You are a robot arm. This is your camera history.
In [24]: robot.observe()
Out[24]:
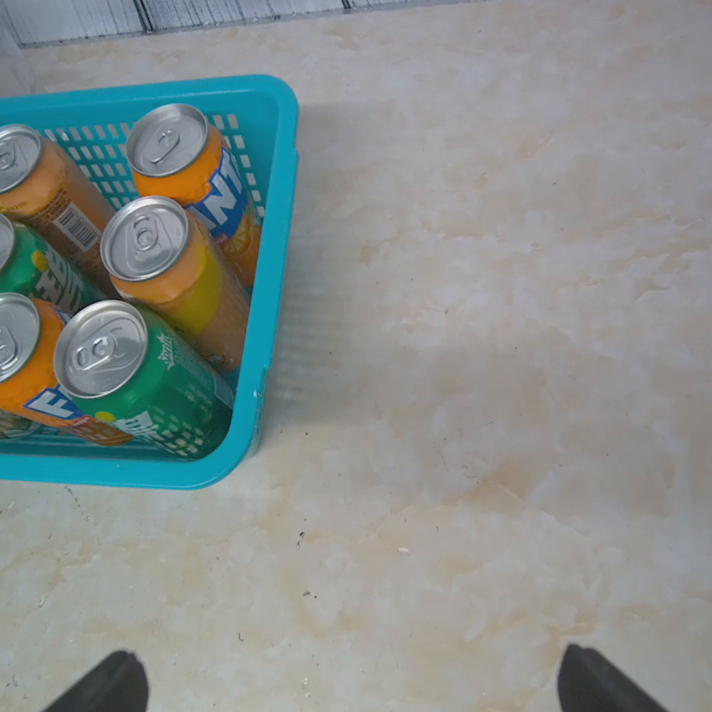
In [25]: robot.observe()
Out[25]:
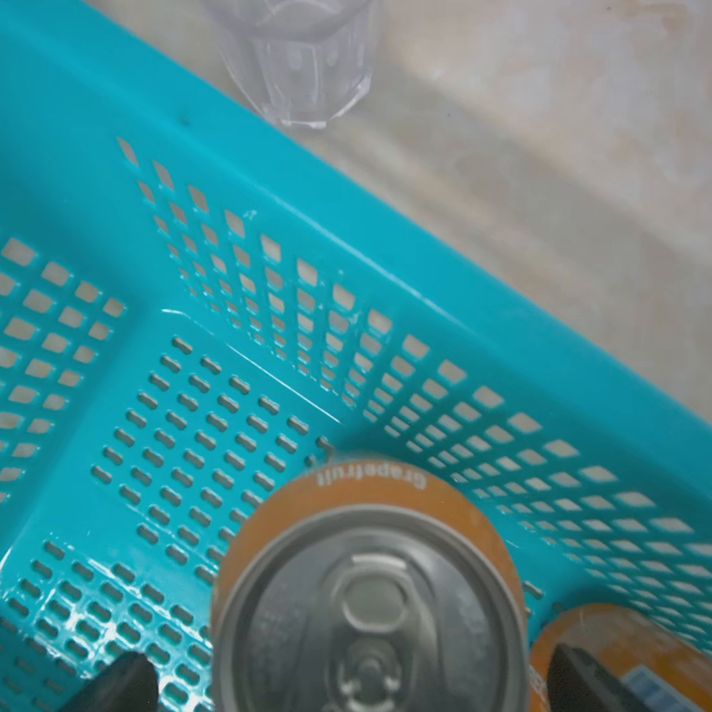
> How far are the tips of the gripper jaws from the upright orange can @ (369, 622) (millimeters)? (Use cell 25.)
22 millimeters
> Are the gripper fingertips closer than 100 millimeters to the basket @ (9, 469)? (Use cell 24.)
nope
